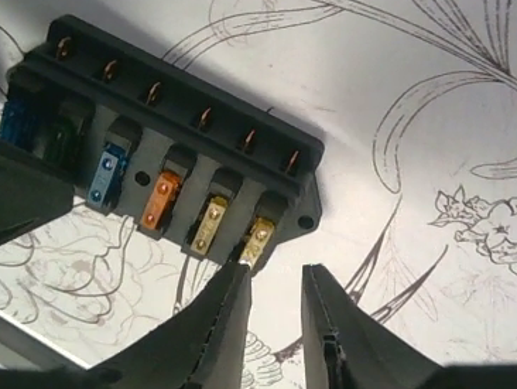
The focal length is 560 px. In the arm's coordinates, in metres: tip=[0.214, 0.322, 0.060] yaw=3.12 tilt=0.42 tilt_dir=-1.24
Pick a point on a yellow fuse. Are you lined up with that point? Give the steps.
Yellow fuse: at (216, 205)
Going straight down, the gripper lands at: (274, 234)
Gap right in the picture ≈ -0.017 m
Gap up in the picture ≈ 0.009 m
Picture right, in the arm's axes = (cos(yaw), sin(yaw)) = (cos(3.12), sin(3.12)) = (-1.000, 0.022)
Picture up, in the arm's axes = (-sin(yaw), cos(yaw)) = (-0.022, -1.000)
Move = gap right × picture right + gap up × picture up = -0.017 × (-1.000, 0.022) + 0.009 × (-0.022, -1.000) = (0.017, -0.009) m
Target = tip + move = (0.214, 0.322) + (0.017, -0.009) = (0.231, 0.313) m
Distance to move = √(0.017² + (-0.009)²) = 0.019 m
Lined up (within 0.02 m)? 0.019 < 0.02, so yes
